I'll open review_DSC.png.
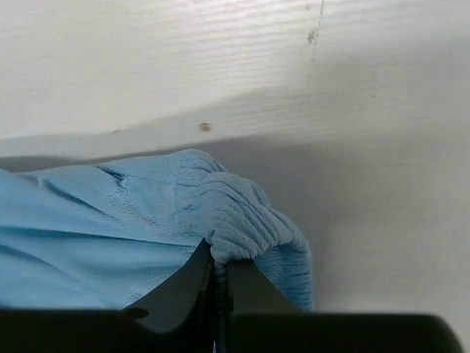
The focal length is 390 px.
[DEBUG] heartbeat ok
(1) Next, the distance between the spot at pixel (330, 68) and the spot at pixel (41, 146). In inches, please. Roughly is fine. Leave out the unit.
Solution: 7
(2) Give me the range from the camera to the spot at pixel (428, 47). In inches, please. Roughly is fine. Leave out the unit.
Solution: 7
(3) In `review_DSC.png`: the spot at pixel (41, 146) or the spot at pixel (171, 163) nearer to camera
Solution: spot at pixel (171, 163)
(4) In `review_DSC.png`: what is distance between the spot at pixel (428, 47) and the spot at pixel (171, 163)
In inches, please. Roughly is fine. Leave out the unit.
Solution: 5
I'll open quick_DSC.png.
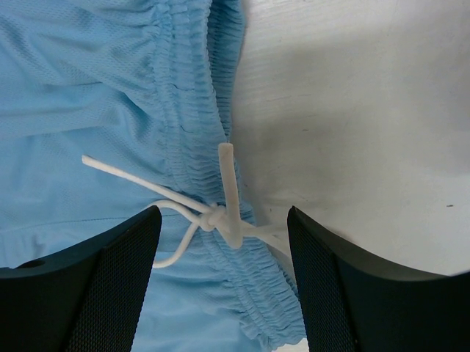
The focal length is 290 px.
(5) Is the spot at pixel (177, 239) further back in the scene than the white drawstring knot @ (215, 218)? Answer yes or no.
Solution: yes
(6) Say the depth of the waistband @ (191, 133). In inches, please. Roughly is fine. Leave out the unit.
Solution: 7
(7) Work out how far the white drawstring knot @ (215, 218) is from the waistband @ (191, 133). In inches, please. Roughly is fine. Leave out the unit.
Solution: 2
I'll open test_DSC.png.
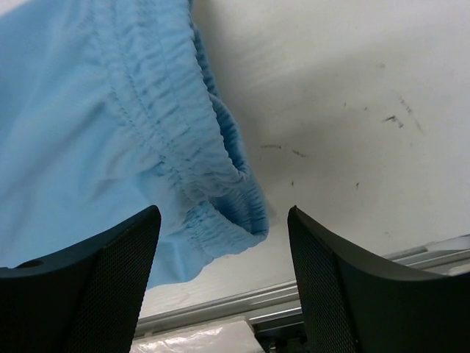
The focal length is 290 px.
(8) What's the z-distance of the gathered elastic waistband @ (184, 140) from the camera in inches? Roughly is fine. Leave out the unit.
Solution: 7
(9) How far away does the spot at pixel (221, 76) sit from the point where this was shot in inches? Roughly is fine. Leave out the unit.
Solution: 8
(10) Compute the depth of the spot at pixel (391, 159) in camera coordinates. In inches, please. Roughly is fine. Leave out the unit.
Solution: 9
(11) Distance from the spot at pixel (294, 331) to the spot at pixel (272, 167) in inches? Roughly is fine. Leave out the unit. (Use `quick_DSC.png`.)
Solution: 6
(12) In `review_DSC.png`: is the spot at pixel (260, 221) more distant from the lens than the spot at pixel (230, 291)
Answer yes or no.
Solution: yes
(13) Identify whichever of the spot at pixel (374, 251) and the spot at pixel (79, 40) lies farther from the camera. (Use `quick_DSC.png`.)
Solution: spot at pixel (374, 251)
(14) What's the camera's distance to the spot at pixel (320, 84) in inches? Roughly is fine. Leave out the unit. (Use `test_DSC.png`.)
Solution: 8
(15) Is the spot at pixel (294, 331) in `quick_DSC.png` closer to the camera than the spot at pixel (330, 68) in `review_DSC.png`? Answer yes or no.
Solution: no
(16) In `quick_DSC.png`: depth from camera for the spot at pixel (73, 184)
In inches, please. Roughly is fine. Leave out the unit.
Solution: 9
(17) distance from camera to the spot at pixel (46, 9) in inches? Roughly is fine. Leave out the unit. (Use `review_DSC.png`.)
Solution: 9
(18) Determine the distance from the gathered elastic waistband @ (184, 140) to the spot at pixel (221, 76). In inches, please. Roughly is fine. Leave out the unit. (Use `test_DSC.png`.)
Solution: 2
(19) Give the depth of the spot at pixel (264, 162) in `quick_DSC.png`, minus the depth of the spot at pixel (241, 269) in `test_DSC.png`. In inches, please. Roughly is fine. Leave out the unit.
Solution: -3
